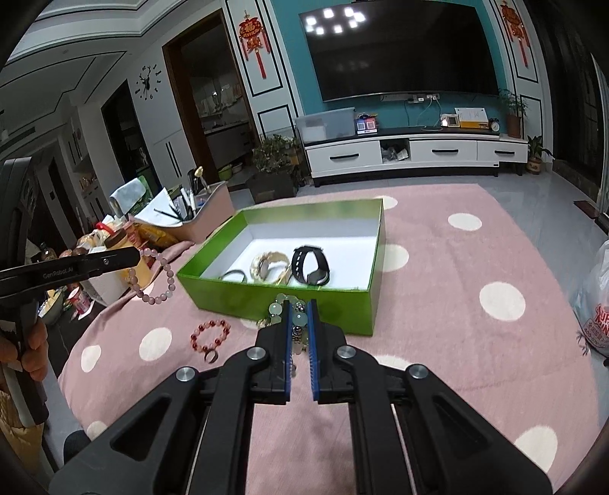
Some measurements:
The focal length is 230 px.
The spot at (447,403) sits 45 mm from the camera.
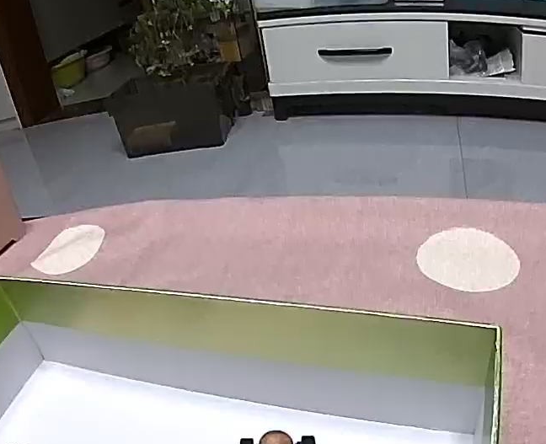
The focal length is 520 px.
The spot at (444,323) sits 193 mm from the camera.
